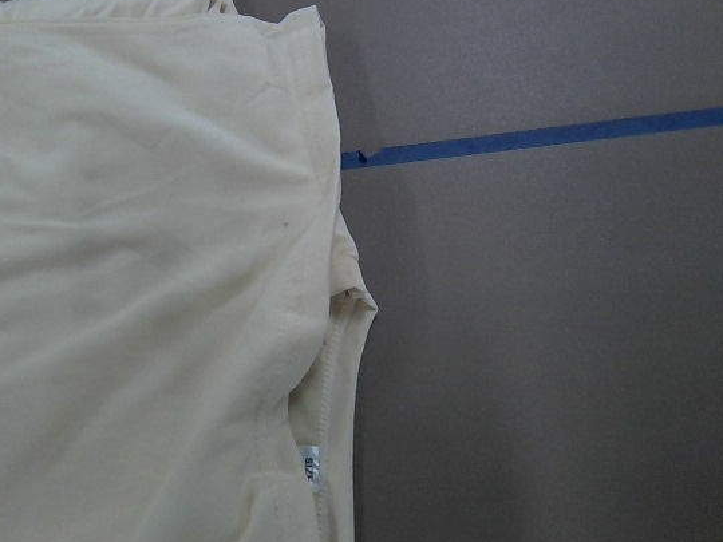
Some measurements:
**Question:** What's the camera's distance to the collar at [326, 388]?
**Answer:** ~28.6cm

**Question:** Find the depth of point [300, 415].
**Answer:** ~28.4cm

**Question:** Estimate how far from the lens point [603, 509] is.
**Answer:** ~26.4cm

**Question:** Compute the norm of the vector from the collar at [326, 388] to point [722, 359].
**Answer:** ~17.9cm

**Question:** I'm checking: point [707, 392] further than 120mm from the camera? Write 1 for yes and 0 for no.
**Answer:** 1

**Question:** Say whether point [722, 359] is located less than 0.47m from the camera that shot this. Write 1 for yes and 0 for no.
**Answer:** 1

